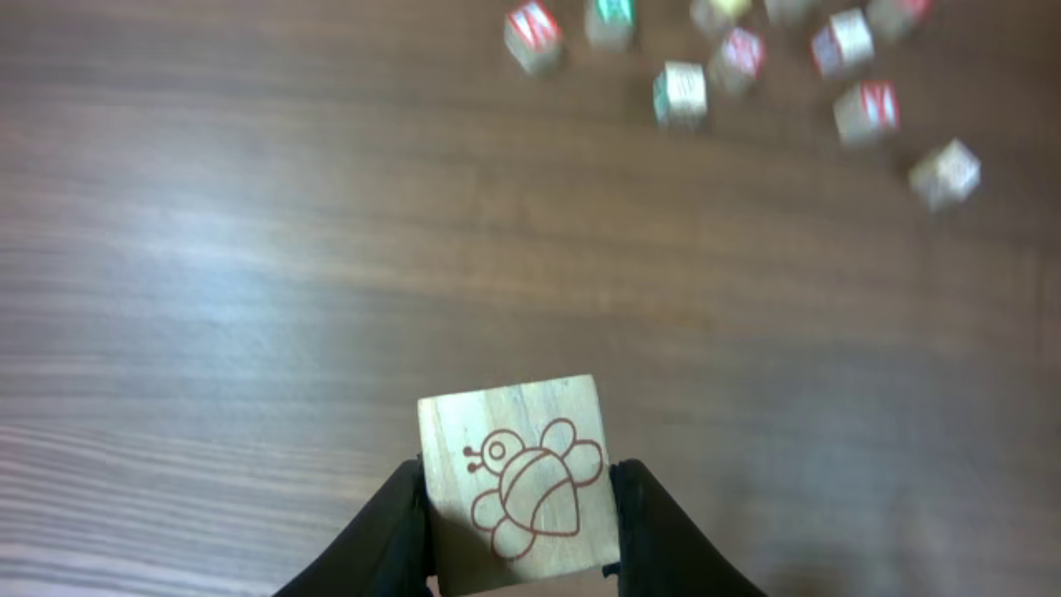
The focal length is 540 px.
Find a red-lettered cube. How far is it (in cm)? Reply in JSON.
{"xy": [867, 108], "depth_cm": 43.9}
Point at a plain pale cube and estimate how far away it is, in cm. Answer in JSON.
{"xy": [945, 176], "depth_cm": 44.1}
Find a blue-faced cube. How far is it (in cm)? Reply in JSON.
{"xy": [841, 47], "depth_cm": 44.6}
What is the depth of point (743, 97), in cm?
46.0
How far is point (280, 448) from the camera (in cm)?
36.9
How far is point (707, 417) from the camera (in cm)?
41.0
